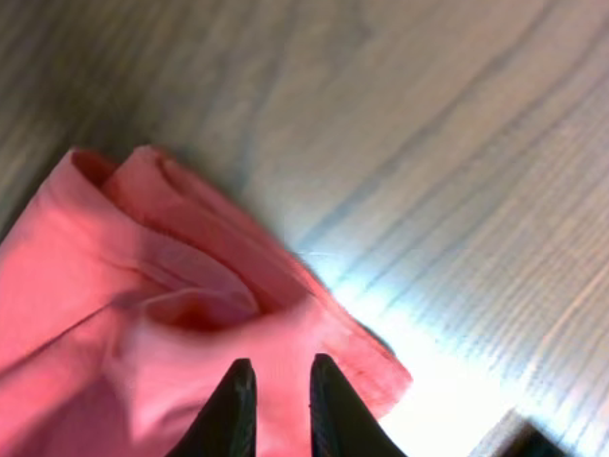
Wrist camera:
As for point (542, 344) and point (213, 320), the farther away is point (542, 344).
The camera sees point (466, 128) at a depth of 19.4 cm.
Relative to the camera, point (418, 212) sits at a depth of 19.6 cm.
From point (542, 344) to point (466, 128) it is 12.1 cm.
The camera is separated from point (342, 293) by 19.6 cm.
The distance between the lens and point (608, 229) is 22.5 cm.
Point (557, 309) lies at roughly 22.8 cm from the camera.
